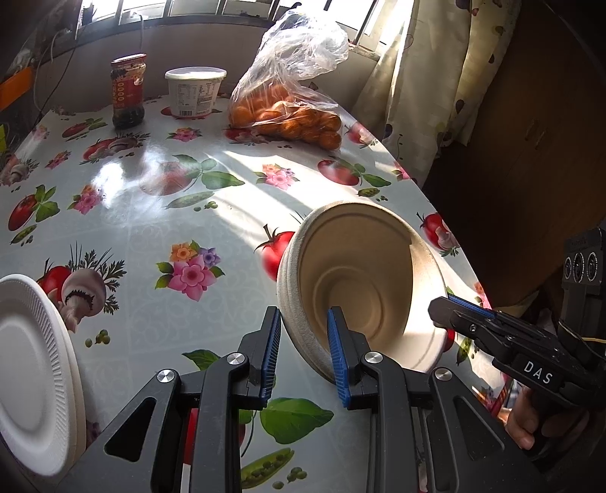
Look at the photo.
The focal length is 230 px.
The flowered tablecloth at (152, 212) and the spot at (125, 317): distance (metres)? No need to be exact. (Use N/A if it's out of view.) Roughly 0.11 m in a straight line.
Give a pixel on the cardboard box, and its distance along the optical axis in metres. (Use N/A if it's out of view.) N/A
Point to the white tub. (Use N/A if it's out of view.) (195, 91)
